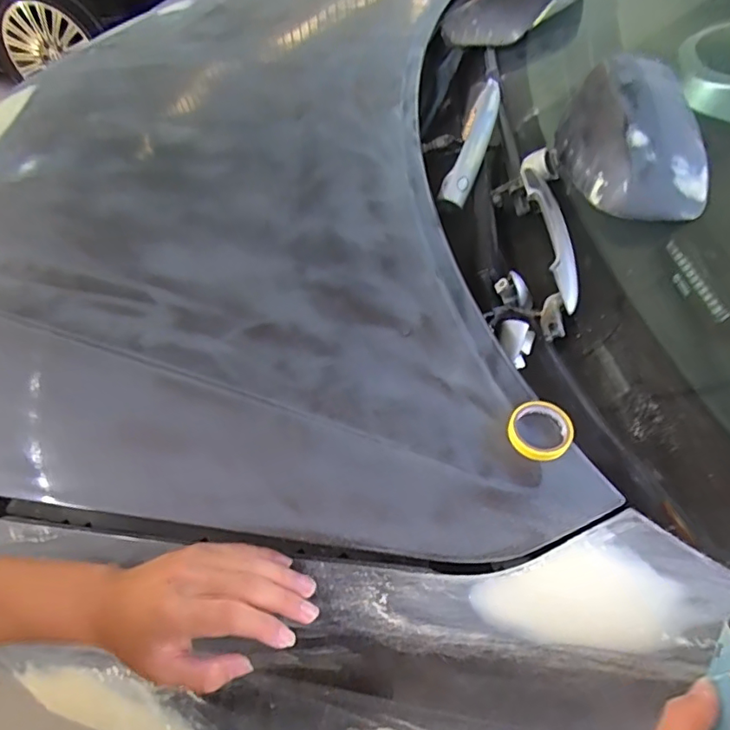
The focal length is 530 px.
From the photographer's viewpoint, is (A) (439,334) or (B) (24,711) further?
(B) (24,711)

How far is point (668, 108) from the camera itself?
52.4 centimetres

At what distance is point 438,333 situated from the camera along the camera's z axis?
1.594ft

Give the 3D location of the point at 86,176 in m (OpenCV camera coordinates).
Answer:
(-0.356, -0.241, 0.676)

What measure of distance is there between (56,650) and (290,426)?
39.1 cm

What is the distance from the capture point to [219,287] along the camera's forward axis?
551 mm

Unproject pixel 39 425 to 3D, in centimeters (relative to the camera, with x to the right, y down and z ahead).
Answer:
(-28.9, 5.3, 46.8)

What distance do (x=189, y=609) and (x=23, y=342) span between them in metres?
0.335

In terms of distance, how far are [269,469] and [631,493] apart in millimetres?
296

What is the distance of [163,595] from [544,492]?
0.282 meters

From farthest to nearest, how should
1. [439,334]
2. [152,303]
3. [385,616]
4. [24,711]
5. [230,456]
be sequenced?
[24,711], [152,303], [439,334], [230,456], [385,616]

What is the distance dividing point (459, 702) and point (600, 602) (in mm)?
150

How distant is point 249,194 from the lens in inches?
25.32

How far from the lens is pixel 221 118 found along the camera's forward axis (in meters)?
0.824

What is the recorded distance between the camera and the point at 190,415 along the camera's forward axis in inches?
17.98

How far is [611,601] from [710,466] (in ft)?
0.452

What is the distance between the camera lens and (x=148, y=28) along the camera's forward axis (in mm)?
1024

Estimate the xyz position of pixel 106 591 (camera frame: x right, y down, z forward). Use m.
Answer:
(-0.188, 0.165, 0.384)

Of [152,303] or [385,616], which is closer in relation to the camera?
[385,616]

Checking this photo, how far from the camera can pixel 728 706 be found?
12.36 inches

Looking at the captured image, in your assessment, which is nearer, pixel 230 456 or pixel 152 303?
pixel 230 456

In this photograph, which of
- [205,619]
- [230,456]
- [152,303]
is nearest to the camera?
[205,619]

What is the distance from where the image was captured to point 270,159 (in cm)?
68.2
